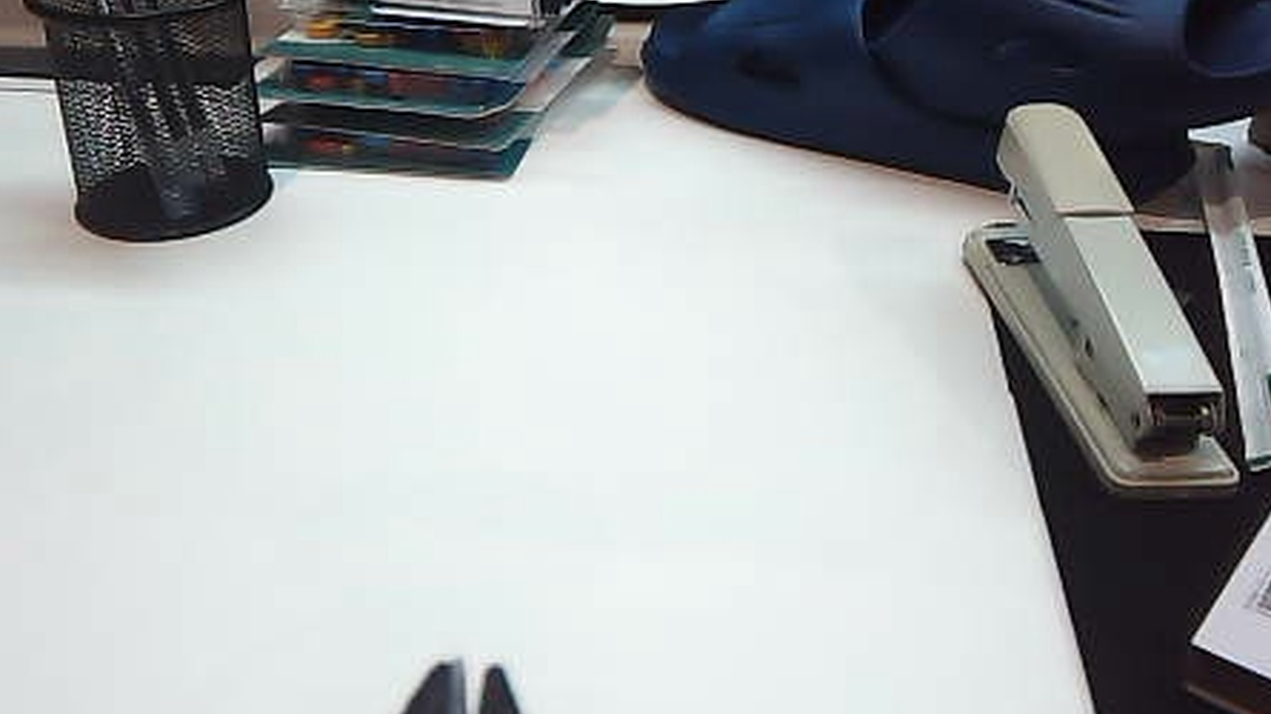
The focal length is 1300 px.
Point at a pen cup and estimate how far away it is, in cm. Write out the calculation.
Pixel: (155, 81)
Endpoints: (141, 10), (172, 237)
Size in the image = √((172 − 141)² + (237 − 10)²) = 229 px
Actual size ≈ 9.6 cm
Depth = focal length × actual size / size in the image = 1300 × 9.6 / 229 = 54.5 cm
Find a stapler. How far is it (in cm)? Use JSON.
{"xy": [1069, 275], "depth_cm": 42.4}
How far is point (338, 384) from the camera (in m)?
0.444
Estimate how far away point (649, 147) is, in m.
0.624
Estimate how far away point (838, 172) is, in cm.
59.5
